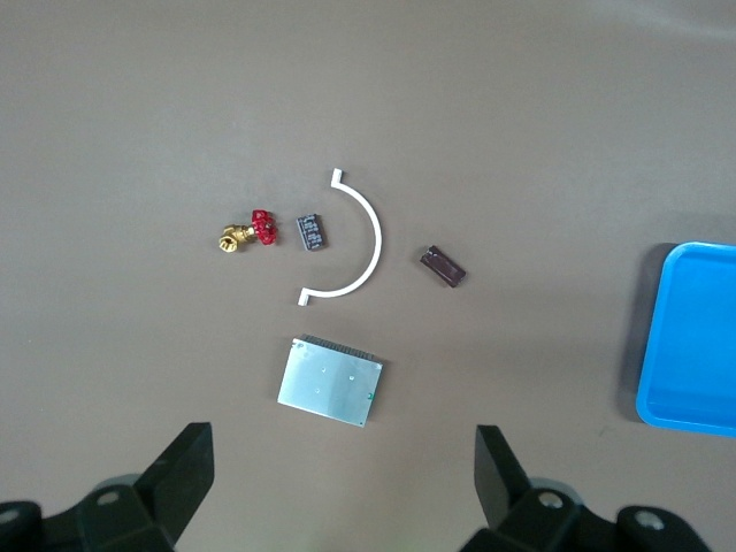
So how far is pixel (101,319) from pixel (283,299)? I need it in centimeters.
Around 28.3 cm
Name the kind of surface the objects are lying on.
A plain, smooth grey surface.
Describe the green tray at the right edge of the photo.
The tray is blue, not green.
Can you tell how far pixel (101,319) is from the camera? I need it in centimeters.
Around 67.3 cm
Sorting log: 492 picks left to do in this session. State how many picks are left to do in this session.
There are 492 picks left to do.
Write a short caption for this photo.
Assorted hardware parts before a robot gripper
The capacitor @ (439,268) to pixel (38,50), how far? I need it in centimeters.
Around 64.8 cm
